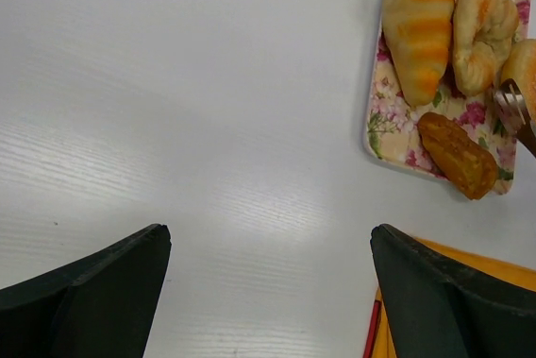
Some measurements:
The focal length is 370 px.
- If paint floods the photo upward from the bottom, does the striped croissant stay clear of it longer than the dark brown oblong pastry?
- yes
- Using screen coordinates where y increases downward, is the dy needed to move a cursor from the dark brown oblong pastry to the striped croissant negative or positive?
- negative
